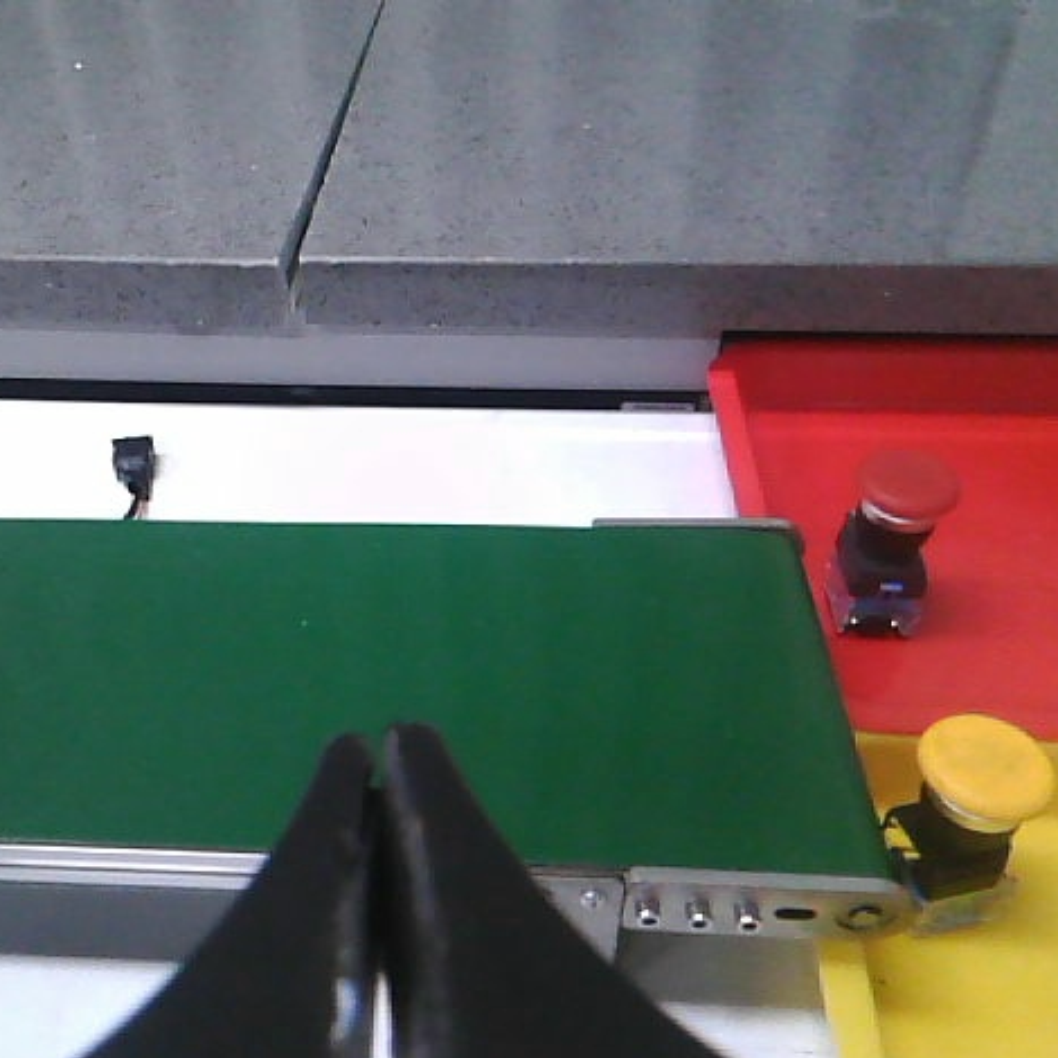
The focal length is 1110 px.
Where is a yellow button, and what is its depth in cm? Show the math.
Location: (989, 770)
Edge pixels: (950, 716), (1020, 820)
Size in the image = sqrt((1020 - 950)**2 + (820 - 716)**2) = 125 px
Physical size ~ 3.6 cm
Distance from the camera = focal length * physical size / size in the image = 1110 * 3.6 / 125 = 32.0 cm
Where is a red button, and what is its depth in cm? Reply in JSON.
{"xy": [912, 485], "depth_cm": 42.9}
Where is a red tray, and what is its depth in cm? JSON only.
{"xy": [1007, 640], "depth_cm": 46.6}
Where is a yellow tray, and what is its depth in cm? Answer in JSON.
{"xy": [998, 1000], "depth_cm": 35.7}
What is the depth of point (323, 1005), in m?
0.067
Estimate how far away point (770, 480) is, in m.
0.549
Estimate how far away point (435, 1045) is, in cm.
6.4
